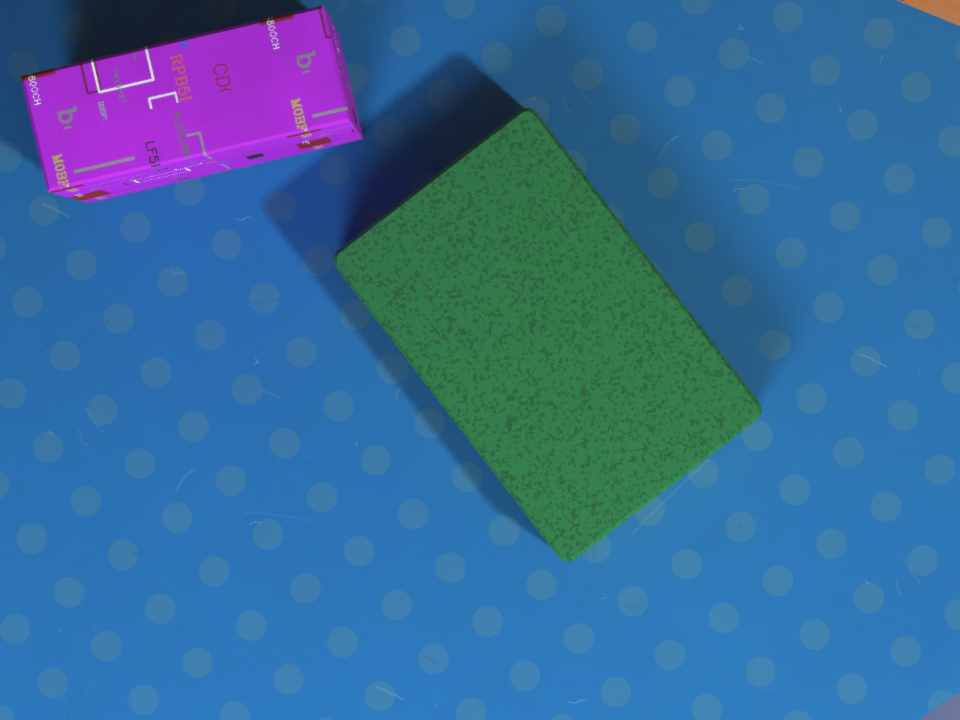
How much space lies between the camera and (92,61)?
83.2 centimetres

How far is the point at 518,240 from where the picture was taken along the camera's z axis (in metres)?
0.898

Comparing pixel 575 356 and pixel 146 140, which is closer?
pixel 146 140

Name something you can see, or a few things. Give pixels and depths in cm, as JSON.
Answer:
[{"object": "box", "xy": [192, 106], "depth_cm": 83.2}]

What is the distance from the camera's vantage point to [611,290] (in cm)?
89.8

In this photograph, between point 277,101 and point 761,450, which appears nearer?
point 277,101

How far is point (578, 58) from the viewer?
922 mm

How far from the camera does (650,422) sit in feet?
2.948

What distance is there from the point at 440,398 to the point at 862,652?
13.9 centimetres

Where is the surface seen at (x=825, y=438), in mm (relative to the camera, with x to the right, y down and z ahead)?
(96, 22, 924)

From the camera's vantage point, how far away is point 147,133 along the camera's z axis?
2.729ft

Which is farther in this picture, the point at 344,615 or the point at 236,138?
the point at 344,615

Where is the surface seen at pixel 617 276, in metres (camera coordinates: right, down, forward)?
(0.037, -0.022, 0.898)

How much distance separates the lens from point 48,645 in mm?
925

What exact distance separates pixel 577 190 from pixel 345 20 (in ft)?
0.273

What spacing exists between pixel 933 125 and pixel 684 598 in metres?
0.148

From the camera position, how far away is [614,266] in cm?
89.8

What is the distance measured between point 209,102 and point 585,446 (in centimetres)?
14.6
